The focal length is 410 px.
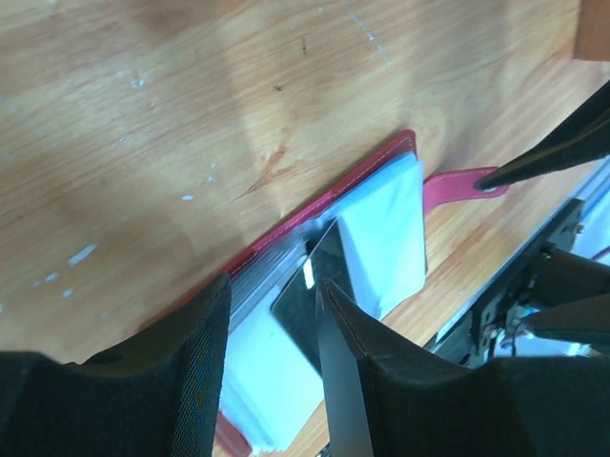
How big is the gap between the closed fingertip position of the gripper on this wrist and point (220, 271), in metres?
0.026

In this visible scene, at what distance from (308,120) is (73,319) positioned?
0.366ft

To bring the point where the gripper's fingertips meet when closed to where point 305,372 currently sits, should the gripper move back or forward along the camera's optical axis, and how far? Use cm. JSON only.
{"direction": "forward", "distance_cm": 4.6}

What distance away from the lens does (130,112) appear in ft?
0.386

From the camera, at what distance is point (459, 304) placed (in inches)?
13.51

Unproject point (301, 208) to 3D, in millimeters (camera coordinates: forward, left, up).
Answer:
(179, 2, 9)

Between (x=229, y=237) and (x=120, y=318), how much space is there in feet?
0.160

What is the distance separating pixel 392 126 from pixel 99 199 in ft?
0.457

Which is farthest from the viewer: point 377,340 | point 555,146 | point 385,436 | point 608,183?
point 608,183

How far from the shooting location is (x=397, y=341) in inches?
3.57

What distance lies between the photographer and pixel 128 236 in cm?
13.0

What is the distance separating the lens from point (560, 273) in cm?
38.7

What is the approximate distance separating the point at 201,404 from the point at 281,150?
101mm

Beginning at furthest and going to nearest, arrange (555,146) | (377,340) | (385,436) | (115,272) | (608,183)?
(608,183) → (555,146) → (115,272) → (377,340) → (385,436)

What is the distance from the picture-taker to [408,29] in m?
0.187

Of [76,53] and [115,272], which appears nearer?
[76,53]

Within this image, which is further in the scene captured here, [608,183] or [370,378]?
[608,183]

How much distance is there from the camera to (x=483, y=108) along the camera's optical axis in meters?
0.257

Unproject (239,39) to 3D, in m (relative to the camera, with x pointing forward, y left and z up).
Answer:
(0.134, 0.022, 0.062)

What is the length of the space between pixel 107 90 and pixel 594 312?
0.631 feet

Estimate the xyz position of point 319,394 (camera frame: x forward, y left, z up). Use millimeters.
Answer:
(211, -7, -85)

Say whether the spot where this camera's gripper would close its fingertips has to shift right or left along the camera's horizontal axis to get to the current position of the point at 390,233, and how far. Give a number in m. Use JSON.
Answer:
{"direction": "right", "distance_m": 0.054}

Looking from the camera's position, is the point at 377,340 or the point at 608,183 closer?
the point at 377,340

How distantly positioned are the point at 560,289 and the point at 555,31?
0.220 m

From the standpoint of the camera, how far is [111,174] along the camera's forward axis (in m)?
0.120

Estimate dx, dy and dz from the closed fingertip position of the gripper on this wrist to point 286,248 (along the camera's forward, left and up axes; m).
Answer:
(0.019, -0.004, 0.012)

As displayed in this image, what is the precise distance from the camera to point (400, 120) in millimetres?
206
